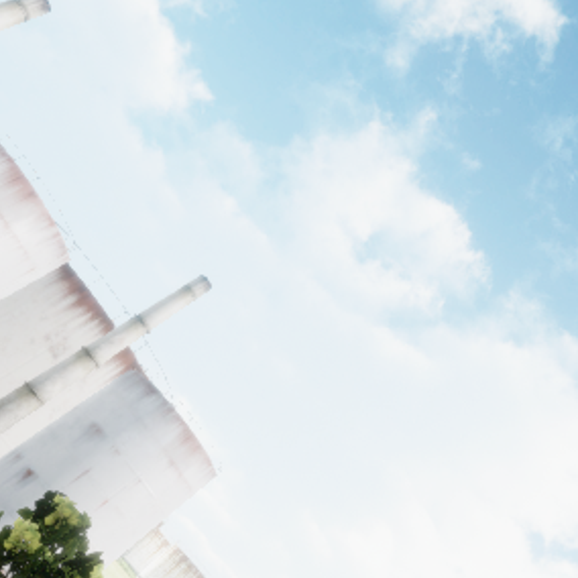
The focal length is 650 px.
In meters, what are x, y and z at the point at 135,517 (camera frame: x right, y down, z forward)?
(-12.48, 19.77, 57.66)

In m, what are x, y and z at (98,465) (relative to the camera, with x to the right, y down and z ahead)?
(-15.06, 14.79, 56.51)

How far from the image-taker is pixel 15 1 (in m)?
49.9

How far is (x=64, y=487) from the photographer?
182ft

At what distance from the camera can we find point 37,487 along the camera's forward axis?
55.3m

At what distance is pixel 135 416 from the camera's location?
193 ft

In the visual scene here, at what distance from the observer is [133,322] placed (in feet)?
184

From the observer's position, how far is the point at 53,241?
172ft

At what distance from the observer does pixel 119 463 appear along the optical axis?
56.9 m

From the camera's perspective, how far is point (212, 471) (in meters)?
61.9

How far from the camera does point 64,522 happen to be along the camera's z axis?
1082 inches

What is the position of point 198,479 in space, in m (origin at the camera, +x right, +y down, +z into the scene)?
(-7.66, 17.61, 60.91)
